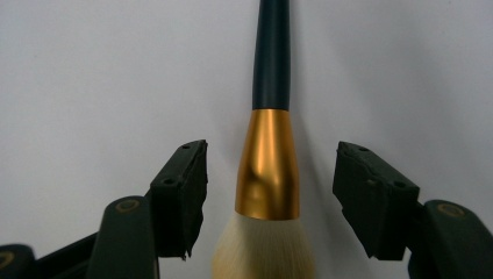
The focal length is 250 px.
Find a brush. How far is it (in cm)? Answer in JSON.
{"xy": [262, 250], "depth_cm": 9.9}
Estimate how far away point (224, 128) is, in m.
0.129
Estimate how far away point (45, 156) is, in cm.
14.5
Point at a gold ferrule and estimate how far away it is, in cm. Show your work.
Position in the image: (268, 186)
Edge pixels: (266, 109), (266, 219)
Size in pixels = 219 - 109 = 110 px
Real size ~ 4.6 cm
Depth = focal length * real size / size in pixels = 250 * 4.6 / 110 = 10.5 cm
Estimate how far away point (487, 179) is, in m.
0.113
